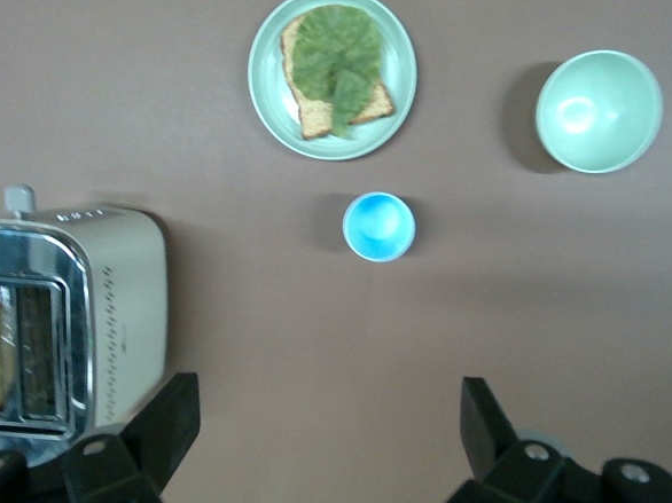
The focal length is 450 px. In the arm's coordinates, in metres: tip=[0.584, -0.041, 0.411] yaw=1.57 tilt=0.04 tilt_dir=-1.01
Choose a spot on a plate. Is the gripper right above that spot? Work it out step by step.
Plate: pixel (275, 104)
Spot straight below the gripper: (361, 254)
Gap right in the image ~ -0.102 m
Gap up in the image ~ 0.178 m
Image right, in the arm's axes = (cos(yaw), sin(yaw)) = (cos(1.57), sin(1.57)) = (0.001, 1.000)
Image up, in the arm's axes = (-sin(yaw), cos(yaw)) = (-1.000, 0.001)
Move = gap right * image right + gap up * image up = -0.102 * (0.001, 1.000) + 0.178 * (-1.000, 0.001) = (-0.178, -0.102) m
New position = tip + move = (0.584, -0.041) + (-0.178, -0.102) = (0.406, -0.143) m
Distance to move = sqrt((-0.178)**2 + (-0.102)**2) = 0.205 m
Lined up (within 0.02 m)? 0.205 >= 0.02, so no
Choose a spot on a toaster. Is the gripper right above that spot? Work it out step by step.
Toaster: pixel (78, 274)
Spot straight below the gripper: (361, 254)
Gap right in the image ~ -0.263 m
Gap up in the image ~ 0.001 m
Image right, in the arm's axes = (cos(yaw), sin(yaw)) = (cos(1.57), sin(1.57)) = (0.001, 1.000)
Image up, in the arm's axes = (-sin(yaw), cos(yaw)) = (-1.000, 0.001)
Move = gap right * image right + gap up * image up = -0.263 * (0.001, 1.000) + 0.001 * (-1.000, 0.001) = (-0.001, -0.263) m
New position = tip + move = (0.584, -0.041) + (-0.001, -0.263) = (0.583, -0.304) m
Distance to move = sqrt((-0.001)**2 + (-0.263)**2) = 0.263 m
Lined up (within 0.02 m)? 0.263 >= 0.02, so no
